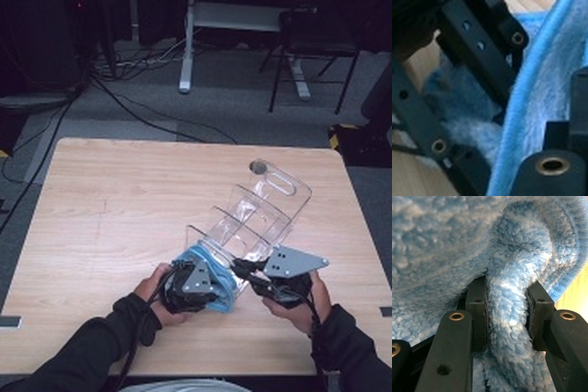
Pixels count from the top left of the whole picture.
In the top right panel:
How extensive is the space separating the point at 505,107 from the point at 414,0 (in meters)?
0.055

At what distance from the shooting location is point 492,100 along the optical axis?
182 millimetres

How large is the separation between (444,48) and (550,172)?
0.438ft

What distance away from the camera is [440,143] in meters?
0.167

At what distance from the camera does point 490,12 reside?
171 millimetres

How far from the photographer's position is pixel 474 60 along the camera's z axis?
173 millimetres

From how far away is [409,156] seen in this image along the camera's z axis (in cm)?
23.4

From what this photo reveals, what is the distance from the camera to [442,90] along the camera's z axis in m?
0.197

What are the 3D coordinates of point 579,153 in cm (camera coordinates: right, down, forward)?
(1.6, 1.0, 7.5)

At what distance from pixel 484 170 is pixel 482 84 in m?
0.035

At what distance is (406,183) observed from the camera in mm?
225

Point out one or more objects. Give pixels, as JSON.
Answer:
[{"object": "cloth", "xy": [550, 57]}]

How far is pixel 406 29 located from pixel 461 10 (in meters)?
0.022

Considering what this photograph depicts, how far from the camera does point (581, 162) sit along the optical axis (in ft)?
0.226

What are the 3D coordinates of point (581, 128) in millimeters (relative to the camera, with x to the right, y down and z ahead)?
(17, 6, 76)
